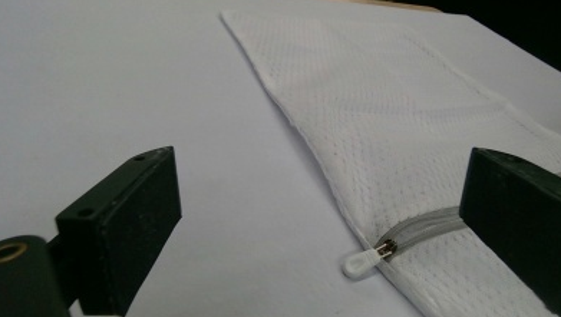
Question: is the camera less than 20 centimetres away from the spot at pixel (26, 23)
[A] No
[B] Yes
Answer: A

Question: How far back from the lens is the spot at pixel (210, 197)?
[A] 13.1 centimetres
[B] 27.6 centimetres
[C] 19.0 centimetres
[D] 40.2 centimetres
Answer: C

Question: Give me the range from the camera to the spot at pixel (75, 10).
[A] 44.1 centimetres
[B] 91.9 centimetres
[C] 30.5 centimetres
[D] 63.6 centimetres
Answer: C

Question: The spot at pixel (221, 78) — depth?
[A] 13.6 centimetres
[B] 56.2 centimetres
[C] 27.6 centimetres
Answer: C

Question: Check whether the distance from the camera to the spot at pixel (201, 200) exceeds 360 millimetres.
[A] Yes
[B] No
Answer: B

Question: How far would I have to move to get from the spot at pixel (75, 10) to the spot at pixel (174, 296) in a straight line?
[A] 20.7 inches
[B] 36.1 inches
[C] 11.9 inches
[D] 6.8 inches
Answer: C

